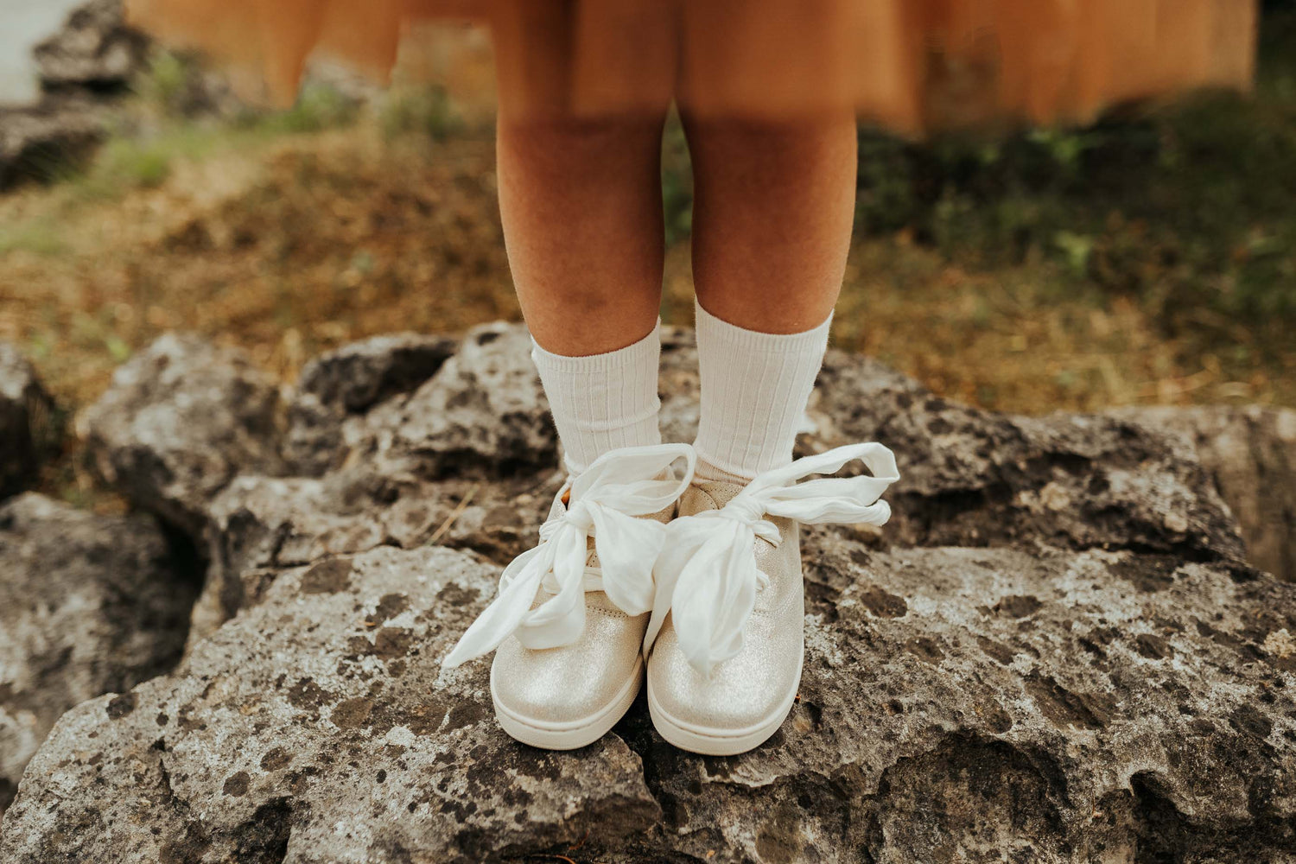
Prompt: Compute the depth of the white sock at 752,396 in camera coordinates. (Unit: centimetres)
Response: Somewhere near 46.3 cm.

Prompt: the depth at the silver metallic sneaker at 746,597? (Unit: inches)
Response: Around 17.2 in.

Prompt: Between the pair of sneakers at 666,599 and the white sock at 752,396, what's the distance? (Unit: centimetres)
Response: Best guess: 10.0 cm.

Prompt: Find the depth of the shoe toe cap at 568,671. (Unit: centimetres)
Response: 43.5 cm, roughly.

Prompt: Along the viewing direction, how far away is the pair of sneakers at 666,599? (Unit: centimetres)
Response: The pair of sneakers at 666,599 sits about 45.8 cm away.

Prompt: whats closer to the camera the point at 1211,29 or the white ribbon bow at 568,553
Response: The point at 1211,29 is nearer the lens.

